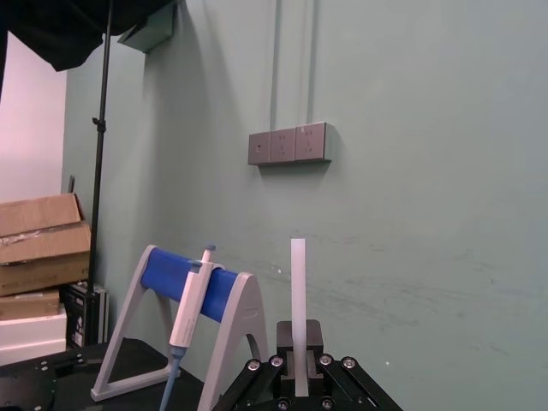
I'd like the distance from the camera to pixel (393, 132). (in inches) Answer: The distance between the lens and pixel (393, 132) is 27.8 inches.
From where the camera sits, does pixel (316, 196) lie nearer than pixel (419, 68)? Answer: No.
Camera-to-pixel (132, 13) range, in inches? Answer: Seen from the camera, pixel (132, 13) lies at a depth of 43.7 inches.
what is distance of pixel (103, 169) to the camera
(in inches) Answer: Judging by eye, pixel (103, 169) is 70.6 inches from the camera.
